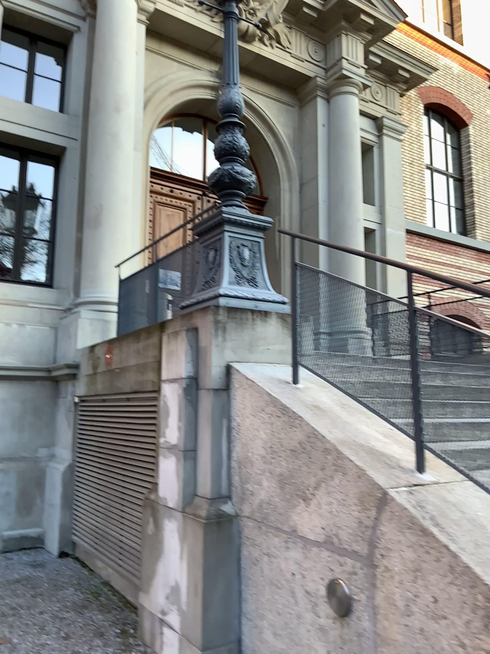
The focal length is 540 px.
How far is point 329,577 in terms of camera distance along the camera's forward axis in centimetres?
261

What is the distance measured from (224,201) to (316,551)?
2511 mm

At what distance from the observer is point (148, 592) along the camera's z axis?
12.3 feet

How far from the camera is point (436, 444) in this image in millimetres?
2445

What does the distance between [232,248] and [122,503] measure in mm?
2365

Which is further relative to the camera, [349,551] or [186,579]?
[186,579]

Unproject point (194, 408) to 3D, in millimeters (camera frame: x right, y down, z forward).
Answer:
(-328, 582, 3553)

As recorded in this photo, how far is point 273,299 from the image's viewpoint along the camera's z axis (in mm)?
3807

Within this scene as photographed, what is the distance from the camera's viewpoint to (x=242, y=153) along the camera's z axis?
4.25 m

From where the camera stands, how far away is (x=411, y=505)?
2.21m

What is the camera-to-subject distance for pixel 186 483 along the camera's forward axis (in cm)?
349

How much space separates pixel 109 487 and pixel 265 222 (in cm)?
273

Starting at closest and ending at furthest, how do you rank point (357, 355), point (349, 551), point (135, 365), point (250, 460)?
point (349, 551), point (357, 355), point (250, 460), point (135, 365)

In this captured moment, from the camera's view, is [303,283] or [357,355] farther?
[303,283]

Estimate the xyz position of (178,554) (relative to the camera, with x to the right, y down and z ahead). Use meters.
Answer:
(-0.40, 1.45, 3.36)

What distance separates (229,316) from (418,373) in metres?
1.49

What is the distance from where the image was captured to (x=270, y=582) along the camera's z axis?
9.98ft

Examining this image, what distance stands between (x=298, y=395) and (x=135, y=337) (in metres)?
1.77

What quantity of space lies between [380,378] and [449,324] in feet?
1.75

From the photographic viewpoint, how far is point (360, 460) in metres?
2.57

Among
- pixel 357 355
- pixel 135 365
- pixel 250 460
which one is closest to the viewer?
pixel 357 355

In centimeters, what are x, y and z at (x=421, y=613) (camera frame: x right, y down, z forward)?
(68, 112, 208)
